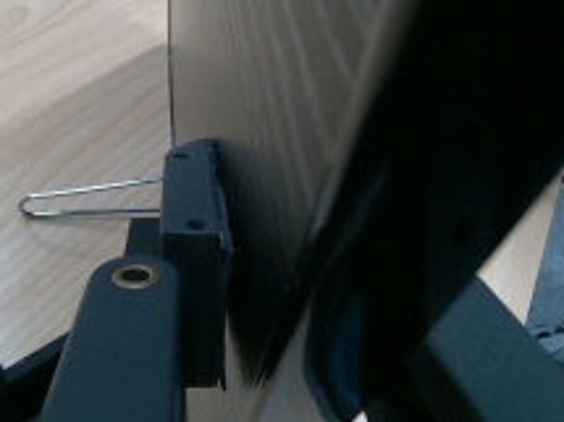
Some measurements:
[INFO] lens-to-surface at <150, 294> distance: 7.1 centimetres
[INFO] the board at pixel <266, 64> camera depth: 7.3 centimetres
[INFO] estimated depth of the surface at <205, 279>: 8.4 centimetres
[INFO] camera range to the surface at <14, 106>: 27.9 centimetres
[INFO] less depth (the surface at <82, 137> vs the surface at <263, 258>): The surface at <263, 258>
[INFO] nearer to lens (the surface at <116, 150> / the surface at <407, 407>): The surface at <407, 407>
